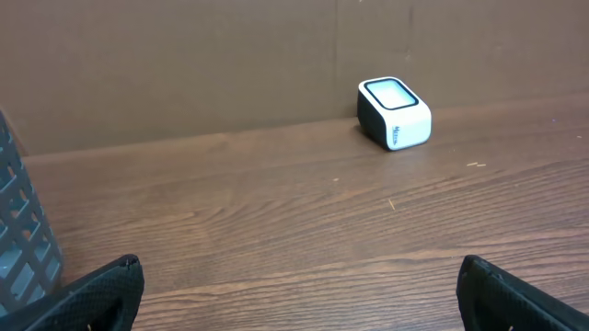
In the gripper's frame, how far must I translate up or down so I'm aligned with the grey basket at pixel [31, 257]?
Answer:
0.096 m down
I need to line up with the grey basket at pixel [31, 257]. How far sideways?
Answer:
0.208 m to the left
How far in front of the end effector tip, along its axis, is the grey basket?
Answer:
0.107 m
